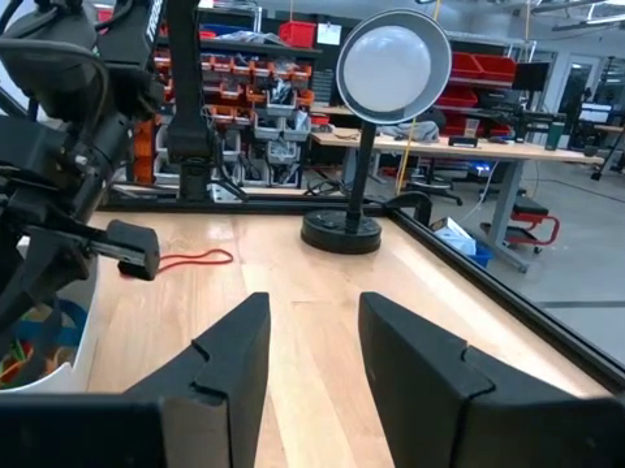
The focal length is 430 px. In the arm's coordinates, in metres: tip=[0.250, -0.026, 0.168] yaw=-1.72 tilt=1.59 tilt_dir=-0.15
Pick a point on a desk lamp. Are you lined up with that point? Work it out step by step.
Desk lamp: pixel (395, 56)
Going straight down, the gripper lands: below the picture
Gap right in the picture ~ 0.118 m
Gap up in the picture ~ 0.402 m
Picture right, in the arm's axes = (cos(yaw), sin(yaw)) = (cos(-1.72), sin(-1.72)) = (-0.149, -0.989)
Picture up, in the arm's axes = (-sin(yaw), cos(yaw)) = (0.989, -0.149)
Move = gap right * picture right + gap up * picture up = 0.118 * (-0.149, -0.989) + 0.402 * (0.989, -0.149) = (0.380, -0.177) m
Goal = tip + move = (0.250, -0.026) + (0.380, -0.177) = (0.630, -0.203) m
Distance to move = sqrt(0.380**2 + (-0.177)**2) = 0.419 m
Lined up (within 0.02 m)? 0.419 >= 0.02, so no
